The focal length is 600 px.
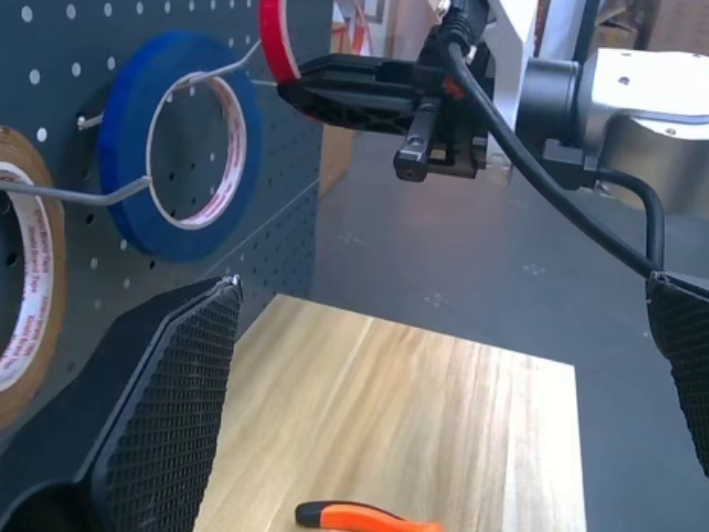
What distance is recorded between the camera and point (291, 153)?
57.6 centimetres

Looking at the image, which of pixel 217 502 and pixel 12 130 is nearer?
pixel 12 130

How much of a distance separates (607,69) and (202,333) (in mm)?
214

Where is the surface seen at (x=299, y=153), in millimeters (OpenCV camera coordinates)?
(-53, -111, 595)

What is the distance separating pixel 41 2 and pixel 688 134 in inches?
10.20

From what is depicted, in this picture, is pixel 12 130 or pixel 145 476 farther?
pixel 12 130

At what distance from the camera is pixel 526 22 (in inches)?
8.21

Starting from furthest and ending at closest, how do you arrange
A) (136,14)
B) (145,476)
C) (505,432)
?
(505,432) → (136,14) → (145,476)

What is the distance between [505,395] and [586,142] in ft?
1.002

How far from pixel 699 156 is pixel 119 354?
222mm

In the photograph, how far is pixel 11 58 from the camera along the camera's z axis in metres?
0.235

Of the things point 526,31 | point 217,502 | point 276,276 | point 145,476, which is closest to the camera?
point 145,476

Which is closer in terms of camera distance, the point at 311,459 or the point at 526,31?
the point at 526,31

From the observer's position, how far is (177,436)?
0.250 feet

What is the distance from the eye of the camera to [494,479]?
16.33 inches

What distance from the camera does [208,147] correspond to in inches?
15.44

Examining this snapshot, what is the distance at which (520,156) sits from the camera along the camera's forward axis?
0.201m

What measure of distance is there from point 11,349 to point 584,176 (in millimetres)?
234

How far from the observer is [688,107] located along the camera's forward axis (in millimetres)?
221

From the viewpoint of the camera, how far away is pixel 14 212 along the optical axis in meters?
0.240

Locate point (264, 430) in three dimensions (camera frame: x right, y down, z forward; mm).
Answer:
(-63, 116, 437)

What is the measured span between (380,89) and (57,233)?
0.151m

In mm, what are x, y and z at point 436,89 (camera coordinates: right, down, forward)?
(33, -71, 237)
